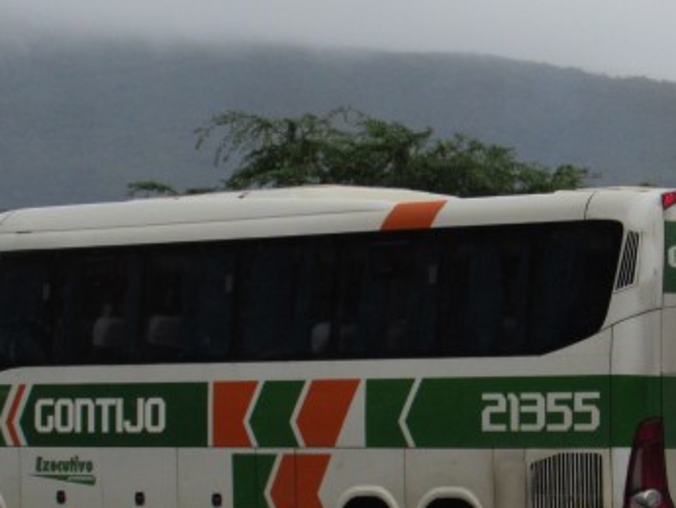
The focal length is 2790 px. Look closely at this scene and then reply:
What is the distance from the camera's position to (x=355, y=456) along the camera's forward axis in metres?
23.9

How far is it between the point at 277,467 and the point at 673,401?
176 inches

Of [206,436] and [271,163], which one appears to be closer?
[206,436]

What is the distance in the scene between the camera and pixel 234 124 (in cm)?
6450

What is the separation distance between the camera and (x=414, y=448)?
23261mm

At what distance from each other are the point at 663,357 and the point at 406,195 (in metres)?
4.31

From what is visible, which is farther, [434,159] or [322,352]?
[434,159]

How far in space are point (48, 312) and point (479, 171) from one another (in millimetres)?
35346

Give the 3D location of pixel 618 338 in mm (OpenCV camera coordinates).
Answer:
(2170, 653, 21552)

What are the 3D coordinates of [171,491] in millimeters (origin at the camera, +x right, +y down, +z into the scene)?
(-1539, 2190, 25730)

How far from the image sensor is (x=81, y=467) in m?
26.6

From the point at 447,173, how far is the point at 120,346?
36.4 m

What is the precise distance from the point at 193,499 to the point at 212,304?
181 cm

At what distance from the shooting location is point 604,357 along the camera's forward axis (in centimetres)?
2164

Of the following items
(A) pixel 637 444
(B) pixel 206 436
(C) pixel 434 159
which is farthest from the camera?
(C) pixel 434 159

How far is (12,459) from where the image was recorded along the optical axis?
27.4 m

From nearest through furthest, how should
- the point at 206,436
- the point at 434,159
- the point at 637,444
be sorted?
the point at 637,444, the point at 206,436, the point at 434,159

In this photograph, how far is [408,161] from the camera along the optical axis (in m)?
62.2

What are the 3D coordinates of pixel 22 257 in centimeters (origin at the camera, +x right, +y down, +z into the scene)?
(-309, 4, 2736)

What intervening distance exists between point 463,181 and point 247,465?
123 ft

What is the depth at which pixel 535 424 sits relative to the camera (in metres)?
22.2

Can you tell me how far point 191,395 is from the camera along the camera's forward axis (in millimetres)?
25378
